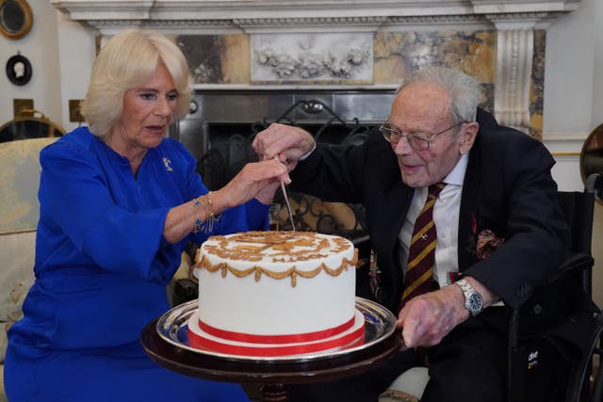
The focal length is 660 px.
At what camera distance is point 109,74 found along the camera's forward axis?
169 cm

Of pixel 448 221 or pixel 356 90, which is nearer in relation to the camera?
pixel 448 221

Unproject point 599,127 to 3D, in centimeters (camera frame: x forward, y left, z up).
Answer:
(332, -149, 37)

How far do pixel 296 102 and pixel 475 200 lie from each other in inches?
90.5

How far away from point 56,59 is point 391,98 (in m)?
2.26

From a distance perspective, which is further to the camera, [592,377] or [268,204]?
[592,377]

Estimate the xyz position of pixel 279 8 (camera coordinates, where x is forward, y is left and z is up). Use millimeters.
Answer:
(3711, 124, 1073)

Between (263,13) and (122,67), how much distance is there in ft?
7.18

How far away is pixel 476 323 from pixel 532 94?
2374mm

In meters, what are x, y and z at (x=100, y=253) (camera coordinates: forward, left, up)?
(1.42, 0.43, -0.11)

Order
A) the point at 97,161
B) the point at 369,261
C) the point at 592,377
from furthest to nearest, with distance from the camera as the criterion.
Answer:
the point at 592,377
the point at 369,261
the point at 97,161

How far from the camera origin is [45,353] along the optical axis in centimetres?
165

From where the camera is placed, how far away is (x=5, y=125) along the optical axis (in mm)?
4090

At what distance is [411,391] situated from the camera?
1.67 meters

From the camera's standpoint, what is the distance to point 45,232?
1.70 m

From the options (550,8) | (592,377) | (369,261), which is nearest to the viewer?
(369,261)

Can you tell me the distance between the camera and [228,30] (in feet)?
12.8

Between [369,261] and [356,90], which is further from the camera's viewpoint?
[356,90]

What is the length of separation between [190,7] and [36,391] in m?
2.67

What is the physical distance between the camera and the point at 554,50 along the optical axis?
12.5 ft

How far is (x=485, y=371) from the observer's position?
1.59 m

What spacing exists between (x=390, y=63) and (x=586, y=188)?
2.13m

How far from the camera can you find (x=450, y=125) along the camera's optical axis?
175 cm
